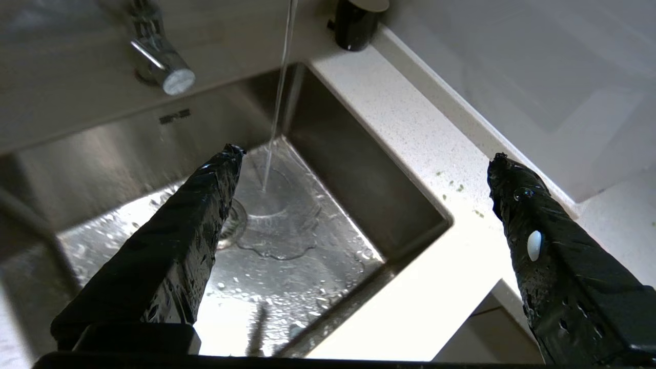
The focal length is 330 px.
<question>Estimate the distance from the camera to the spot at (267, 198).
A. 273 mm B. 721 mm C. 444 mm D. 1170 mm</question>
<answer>B.</answer>
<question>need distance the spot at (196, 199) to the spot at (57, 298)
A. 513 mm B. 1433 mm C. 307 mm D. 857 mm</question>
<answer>A.</answer>
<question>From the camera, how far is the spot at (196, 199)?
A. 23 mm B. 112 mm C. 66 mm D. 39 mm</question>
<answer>B.</answer>
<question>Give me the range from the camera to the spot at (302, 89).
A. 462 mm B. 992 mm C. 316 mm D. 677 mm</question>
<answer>D.</answer>
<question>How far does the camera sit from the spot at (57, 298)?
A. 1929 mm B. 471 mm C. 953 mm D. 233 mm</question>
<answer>B.</answer>
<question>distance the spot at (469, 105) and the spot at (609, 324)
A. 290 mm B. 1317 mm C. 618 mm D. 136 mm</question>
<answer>C.</answer>
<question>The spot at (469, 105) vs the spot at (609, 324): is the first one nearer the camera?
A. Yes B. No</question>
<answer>B.</answer>
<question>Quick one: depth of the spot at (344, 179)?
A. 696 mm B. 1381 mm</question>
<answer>A.</answer>
